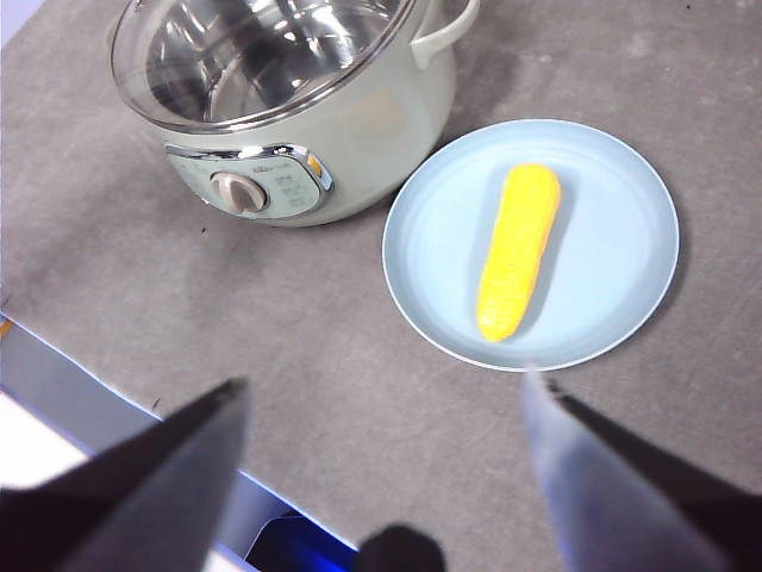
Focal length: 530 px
[request] To reach the yellow corn, what x, y, z offset in m should be added to the fingertip position? Axes are the camera's: x right, y down, z forward.
[reply] 0.096, -0.084, 0.234
[request] in camera coordinates (x right, y down, z forward), what is the position of the lid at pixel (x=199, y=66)? use m.
[reply] -0.160, -0.183, 0.452
